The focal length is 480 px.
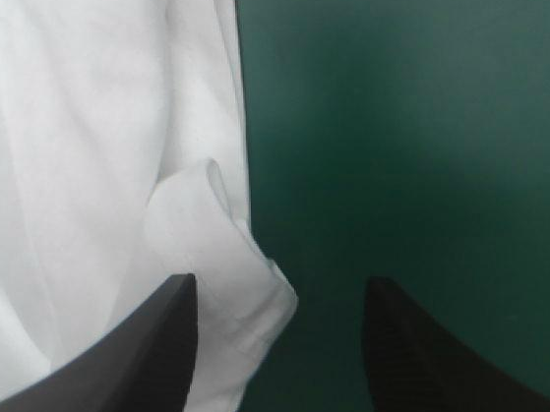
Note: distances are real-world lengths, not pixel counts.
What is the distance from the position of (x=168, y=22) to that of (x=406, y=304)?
98mm

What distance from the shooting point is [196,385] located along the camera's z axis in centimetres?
14.9

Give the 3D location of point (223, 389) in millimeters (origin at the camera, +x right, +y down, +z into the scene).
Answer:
(-16, 56, 153)

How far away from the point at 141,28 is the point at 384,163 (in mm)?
78

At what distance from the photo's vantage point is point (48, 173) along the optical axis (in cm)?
14.3

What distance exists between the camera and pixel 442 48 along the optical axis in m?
0.131

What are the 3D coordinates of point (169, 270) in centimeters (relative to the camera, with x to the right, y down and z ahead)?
(-3.0, 1.8, 14.0)

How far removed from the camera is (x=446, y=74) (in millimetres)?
133

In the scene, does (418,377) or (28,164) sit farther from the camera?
(28,164)

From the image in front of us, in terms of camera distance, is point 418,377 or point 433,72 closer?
point 418,377

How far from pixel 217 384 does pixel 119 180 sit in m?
0.068

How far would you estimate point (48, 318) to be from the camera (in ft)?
0.516

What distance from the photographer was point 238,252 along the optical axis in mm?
139

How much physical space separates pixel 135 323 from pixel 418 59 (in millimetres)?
99

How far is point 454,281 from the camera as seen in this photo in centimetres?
15.0

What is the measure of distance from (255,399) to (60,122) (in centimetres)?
11.2

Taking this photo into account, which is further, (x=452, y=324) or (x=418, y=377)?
(x=452, y=324)

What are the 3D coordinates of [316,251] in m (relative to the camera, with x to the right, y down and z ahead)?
(0.013, 0.014, 0.154)

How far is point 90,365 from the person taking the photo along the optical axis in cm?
8.0

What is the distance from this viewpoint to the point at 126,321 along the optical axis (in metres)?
0.095
